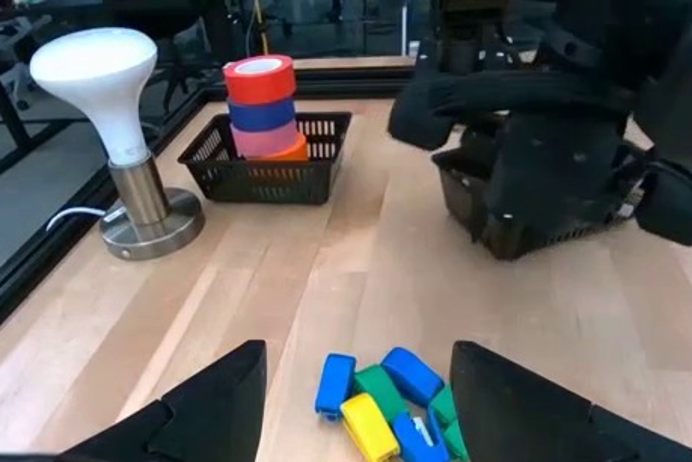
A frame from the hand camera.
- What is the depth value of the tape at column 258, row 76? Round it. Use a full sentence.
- Looking through the camera, the tape at column 258, row 76 is about 42 centimeters away.
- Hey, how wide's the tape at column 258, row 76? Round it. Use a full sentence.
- Side to side, the width of the tape at column 258, row 76 is about 6 centimeters.
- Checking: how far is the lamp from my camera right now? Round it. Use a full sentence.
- From the lens, the lamp is about 35 centimeters away.
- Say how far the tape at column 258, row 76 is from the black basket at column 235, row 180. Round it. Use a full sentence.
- A string stretched from the tape at column 258, row 76 to the black basket at column 235, row 180 would measure 10 centimeters.
